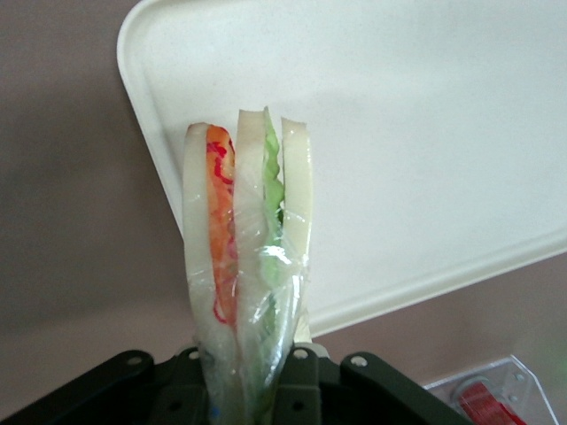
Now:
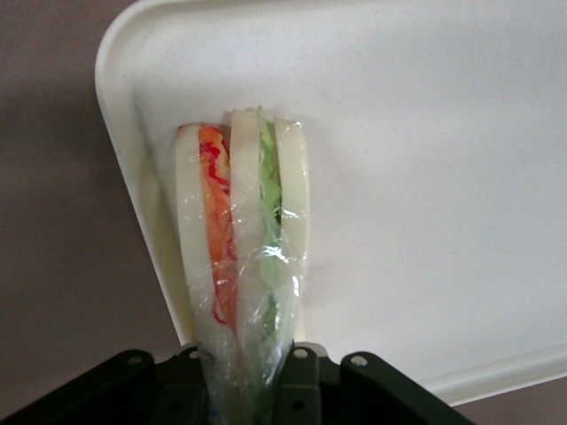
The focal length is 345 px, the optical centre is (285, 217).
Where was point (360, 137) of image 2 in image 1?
[314, 92]
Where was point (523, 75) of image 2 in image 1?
[432, 35]
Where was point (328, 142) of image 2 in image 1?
[290, 97]
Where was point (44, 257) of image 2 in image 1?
[86, 201]
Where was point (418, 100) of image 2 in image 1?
[355, 60]
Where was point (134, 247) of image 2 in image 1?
[152, 189]
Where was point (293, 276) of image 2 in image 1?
moved
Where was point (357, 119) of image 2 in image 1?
[310, 78]
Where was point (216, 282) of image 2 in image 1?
moved
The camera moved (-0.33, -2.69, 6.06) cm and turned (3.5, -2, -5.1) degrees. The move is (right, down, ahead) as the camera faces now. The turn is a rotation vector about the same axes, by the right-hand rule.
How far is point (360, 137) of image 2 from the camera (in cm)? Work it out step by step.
Match in image 1: (314, 92)
Lens distortion: small
Without the rotation = (314, 92) rotated by (-3.5, 2, 5.1) degrees = (335, 118)
Parallax in x = 335 - 360 = -25 px
Pixels from centre = 335 - 285 = 50 px
Depth = (focal length * move right - pixels from centre * move ahead) / parallax = (345 * (-0.33) - 50 * 6.06) / (-25) = (-113.85 - 303) / (-25) = -416.85 / (-25) = 16.7 cm
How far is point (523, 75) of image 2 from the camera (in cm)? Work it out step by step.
Match in image 1: (432, 35)
Lens distortion: small
Without the rotation = (432, 35) rotated by (-3.5, 2, 5.1) degrees = (457, 72)
Parallax in x = 457 - 523 = -66 px
Pixels from centre = 457 - 285 = 172 px
Depth = (focal length * move right - pixels from centre * move ahead) / parallax = (345 * (-0.33) - 172 * 6.06) / (-66) = (-113.85 - 1042.32) / (-66) = -1156.17 / (-66) = 17.5 cm
